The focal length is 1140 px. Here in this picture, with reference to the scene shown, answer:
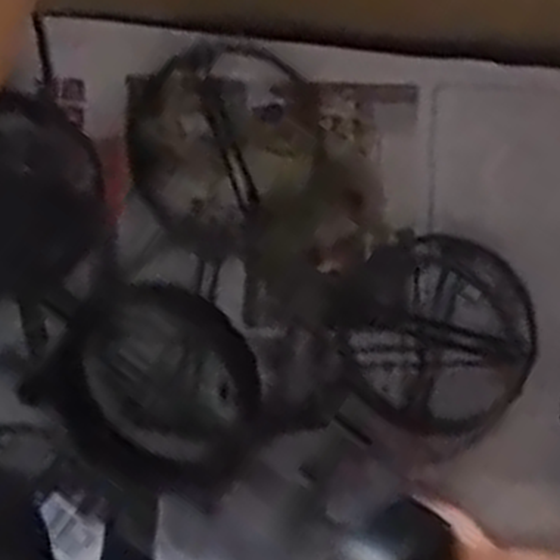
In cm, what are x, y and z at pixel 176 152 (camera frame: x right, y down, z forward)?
(-5.5, -6.7, 59.9)

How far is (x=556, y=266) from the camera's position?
597 millimetres

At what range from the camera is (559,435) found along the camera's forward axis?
59.4cm

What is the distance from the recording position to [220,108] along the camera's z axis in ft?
1.93

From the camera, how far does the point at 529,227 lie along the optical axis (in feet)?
1.96

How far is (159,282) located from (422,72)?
0.572ft

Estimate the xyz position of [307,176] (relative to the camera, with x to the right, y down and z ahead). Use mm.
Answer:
(14, -55, 600)

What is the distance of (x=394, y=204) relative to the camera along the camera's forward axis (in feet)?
1.97

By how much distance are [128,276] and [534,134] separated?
0.22 metres

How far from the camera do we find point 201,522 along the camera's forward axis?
58.1 centimetres

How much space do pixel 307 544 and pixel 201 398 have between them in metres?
0.09

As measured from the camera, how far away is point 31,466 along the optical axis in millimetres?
581

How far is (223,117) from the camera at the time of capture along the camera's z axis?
58.8 cm

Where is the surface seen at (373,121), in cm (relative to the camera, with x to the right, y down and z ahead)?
(4.9, -8.3, 59.5)

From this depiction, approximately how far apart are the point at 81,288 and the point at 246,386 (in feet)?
0.32

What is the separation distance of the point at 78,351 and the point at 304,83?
17.8 cm

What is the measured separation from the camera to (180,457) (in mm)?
583
